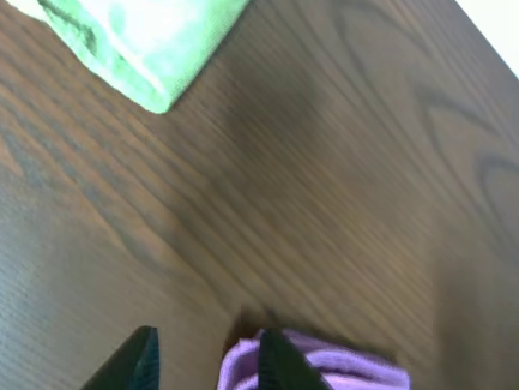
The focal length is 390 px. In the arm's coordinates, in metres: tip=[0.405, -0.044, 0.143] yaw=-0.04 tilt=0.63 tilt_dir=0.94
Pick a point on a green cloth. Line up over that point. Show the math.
Green cloth: at (143, 35)
Going straight down, the gripper lands at: (110, 276)
Offset right in the image: about 0.009 m
Offset up in the image: about 0.132 m
Image right, in the arm's axes = (cos(yaw), sin(yaw)) = (cos(-0.04), sin(-0.04)) = (0.999, -0.040)
Image up, in the arm's axes = (-sin(yaw), cos(yaw)) = (0.040, 0.999)
Move = offset right * image right + offset up * image up = 0.009 * (0.999, -0.040) + 0.132 * (0.040, 0.999) = (0.014, 0.132) m
New position = tip + move = (0.405, -0.044) + (0.014, 0.132) = (0.419, 0.088) m
Length of the move = sqrt(0.014^2 + 0.132^2) = 0.133 m
Already lined up (within 0.02 m)? 0.133 >= 0.02, so no
